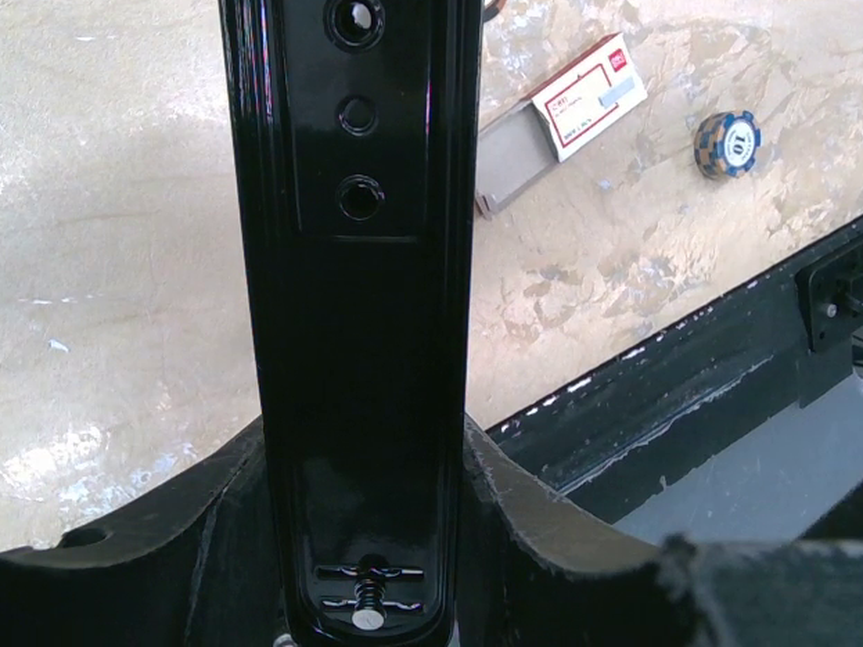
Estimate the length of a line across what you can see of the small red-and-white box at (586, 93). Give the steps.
True size ~ 4.0 cm
Opposite edges: (566, 67), (610, 124)
Size in the image = sqrt((610 - 566)**2 + (124 - 67)**2) = 72 px
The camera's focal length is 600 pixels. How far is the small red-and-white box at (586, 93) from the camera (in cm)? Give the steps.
Distance = focal length * true size / size in the image = 600 * 4.0 / 72 = 33.3 cm
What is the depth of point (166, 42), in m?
0.241
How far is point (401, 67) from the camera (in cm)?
7.6
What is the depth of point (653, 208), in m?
0.367
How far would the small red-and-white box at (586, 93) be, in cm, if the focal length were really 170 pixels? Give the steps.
Distance = focal length * true size / size in the image = 170 * 4.0 / 72 = 9.4 cm
